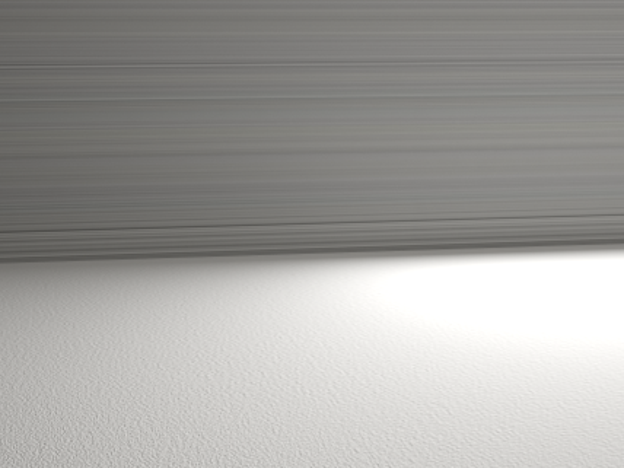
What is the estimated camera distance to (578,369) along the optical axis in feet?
9.18

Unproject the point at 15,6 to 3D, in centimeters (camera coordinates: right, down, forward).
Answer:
(-87, -66, 371)

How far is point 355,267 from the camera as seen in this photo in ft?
12.5

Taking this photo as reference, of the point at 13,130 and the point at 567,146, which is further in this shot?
the point at 567,146

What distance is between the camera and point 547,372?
278cm

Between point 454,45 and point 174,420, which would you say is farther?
point 454,45

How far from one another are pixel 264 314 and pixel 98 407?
814 mm

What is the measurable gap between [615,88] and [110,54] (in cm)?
159

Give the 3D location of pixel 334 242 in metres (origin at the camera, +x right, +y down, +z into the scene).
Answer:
(0.07, 0.03, 4.03)

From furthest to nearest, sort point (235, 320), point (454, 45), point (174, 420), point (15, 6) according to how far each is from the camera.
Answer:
1. point (454, 45)
2. point (15, 6)
3. point (235, 320)
4. point (174, 420)

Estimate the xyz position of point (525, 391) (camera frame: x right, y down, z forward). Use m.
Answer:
(0.43, 0.32, 2.64)

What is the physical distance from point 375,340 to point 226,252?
3.45 ft

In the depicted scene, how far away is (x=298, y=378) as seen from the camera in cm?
271

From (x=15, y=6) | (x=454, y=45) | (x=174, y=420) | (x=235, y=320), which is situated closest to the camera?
(x=174, y=420)

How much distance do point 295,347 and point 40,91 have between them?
131 cm

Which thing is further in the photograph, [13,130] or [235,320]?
[13,130]

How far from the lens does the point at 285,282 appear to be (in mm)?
3616

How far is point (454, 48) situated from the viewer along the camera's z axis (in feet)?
13.1

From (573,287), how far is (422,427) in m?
1.29

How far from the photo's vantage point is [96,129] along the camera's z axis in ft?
12.5

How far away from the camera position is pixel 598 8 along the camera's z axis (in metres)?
4.06

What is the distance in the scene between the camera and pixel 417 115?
13.1ft

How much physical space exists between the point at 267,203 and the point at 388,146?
1.36 ft
